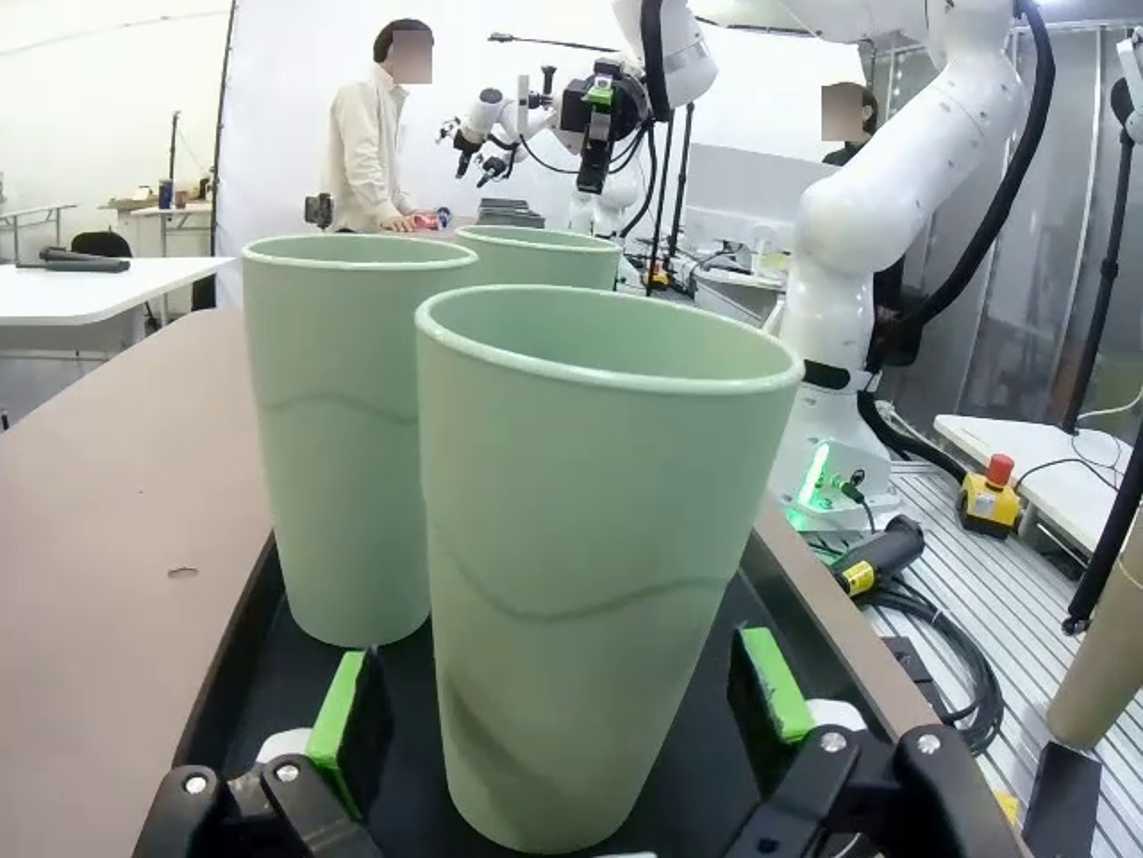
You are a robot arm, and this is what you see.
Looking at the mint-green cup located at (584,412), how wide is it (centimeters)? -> 6.9 centimeters
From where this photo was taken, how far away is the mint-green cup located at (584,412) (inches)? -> 4.2 inches
